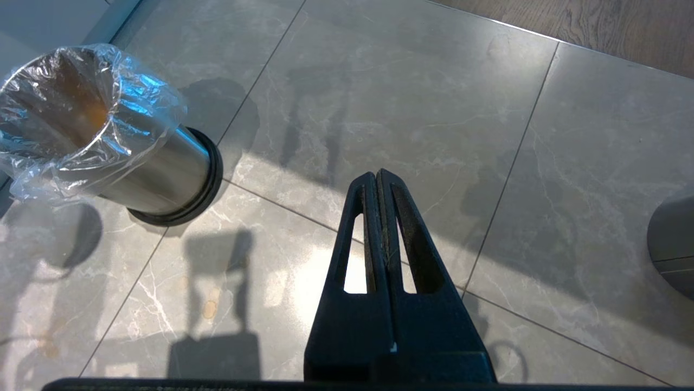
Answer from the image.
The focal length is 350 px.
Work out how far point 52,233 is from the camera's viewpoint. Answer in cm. 74.5 centimeters.
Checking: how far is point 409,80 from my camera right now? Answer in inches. 30.1 inches.
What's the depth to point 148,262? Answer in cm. 71.0 centimeters.
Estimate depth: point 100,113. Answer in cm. 57.5 centimeters.
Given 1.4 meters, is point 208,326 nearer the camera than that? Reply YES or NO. YES.
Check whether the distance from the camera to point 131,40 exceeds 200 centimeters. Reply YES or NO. NO.
